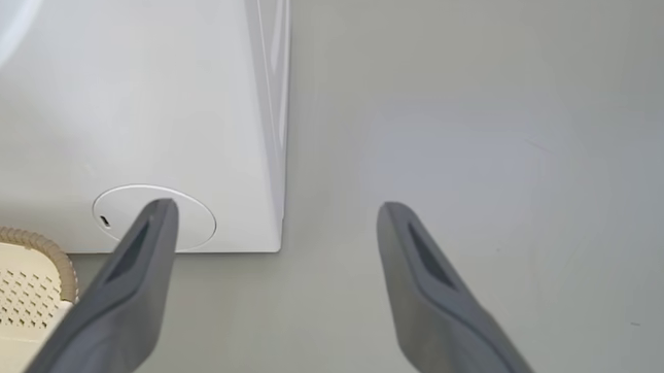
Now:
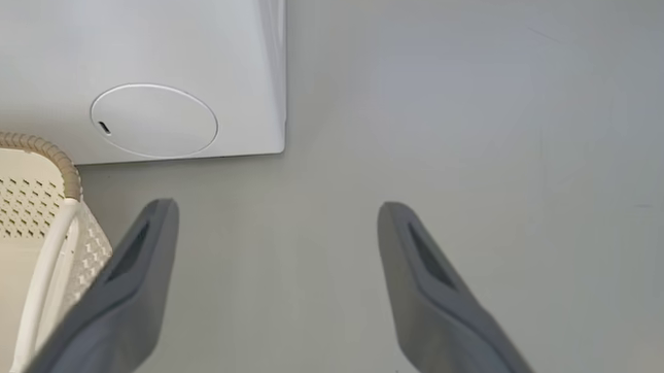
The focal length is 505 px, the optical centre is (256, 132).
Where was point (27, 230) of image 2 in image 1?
[18, 318]
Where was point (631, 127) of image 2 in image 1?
[623, 243]
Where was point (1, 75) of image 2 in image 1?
[9, 170]
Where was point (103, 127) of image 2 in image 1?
[103, 220]
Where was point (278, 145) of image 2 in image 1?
[274, 245]
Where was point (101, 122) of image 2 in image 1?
[102, 216]
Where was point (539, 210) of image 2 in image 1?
[533, 327]
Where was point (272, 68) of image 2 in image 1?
[271, 176]
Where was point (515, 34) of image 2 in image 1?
[508, 143]
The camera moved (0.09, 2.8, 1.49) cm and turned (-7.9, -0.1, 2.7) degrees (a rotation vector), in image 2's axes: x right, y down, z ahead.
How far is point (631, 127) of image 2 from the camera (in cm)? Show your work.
Match in image 1: (623, 243)
Lens distortion: too large to triangulate
Depth by eye: about 45.2 cm
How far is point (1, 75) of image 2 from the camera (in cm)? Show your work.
Match in image 1: (9, 170)
Lens distortion: small
Without the rotation = (9, 170) rotated by (7.9, 0.1, -2.7) degrees = (11, 112)
Disparity in y = 112 - 75 = 37 px
Pixels from centre = 112 - 132 = -20 px
Depth = (focal length * move down - pixels from centre * move ahead) / disparity = (505 * 2.8 - (-20) * 1.49) / 37 = (1414 - (-29.8)) / 37 = 1443.8 / 37 = 39.0 cm
